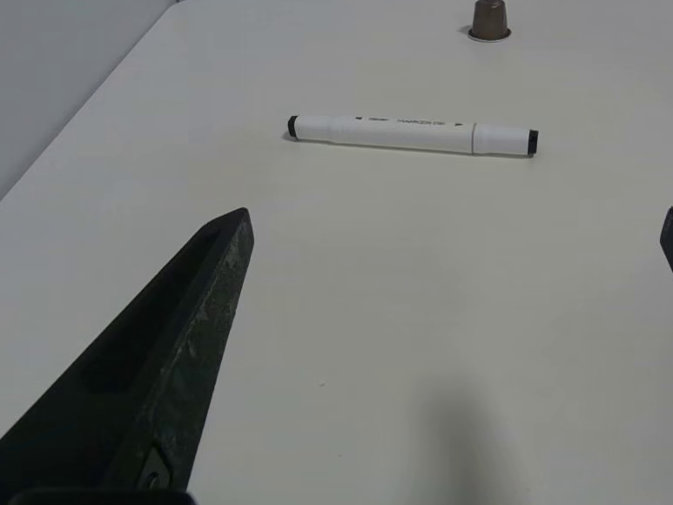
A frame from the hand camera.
the surface at column 395, row 38 to the white marker at column 411, row 135 straight line	182 mm.
